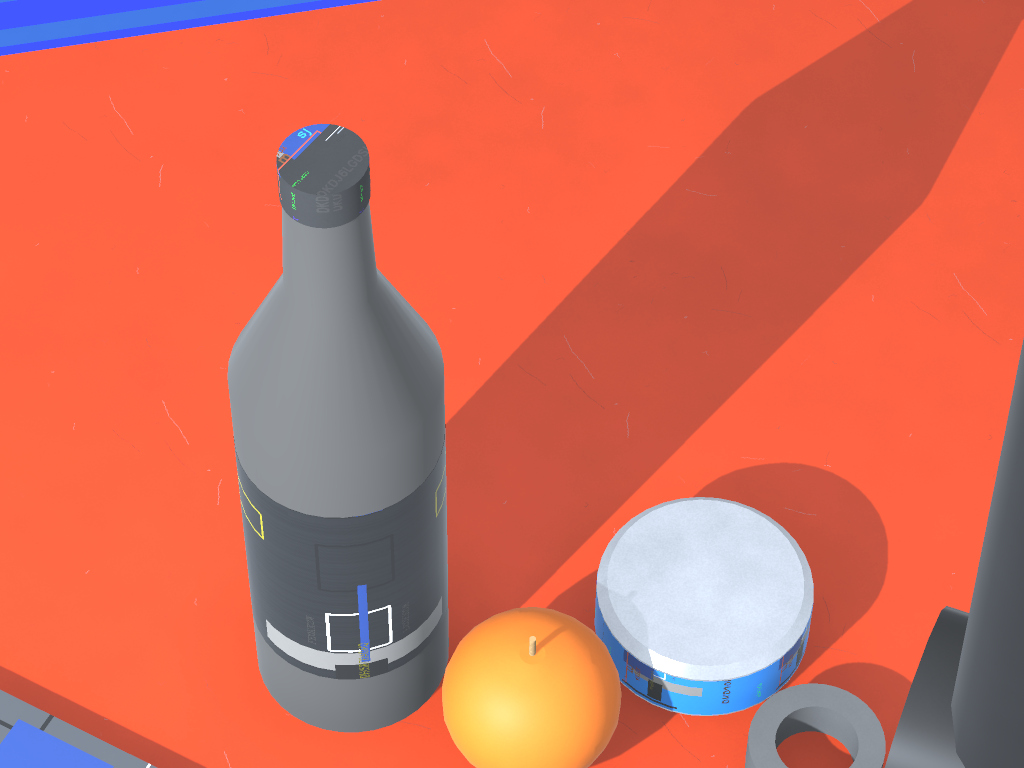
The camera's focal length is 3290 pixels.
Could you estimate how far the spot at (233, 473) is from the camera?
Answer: 135 cm
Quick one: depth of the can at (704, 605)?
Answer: 127 cm
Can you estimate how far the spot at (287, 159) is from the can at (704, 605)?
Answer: 30 cm
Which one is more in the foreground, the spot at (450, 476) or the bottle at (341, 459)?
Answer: the bottle at (341, 459)
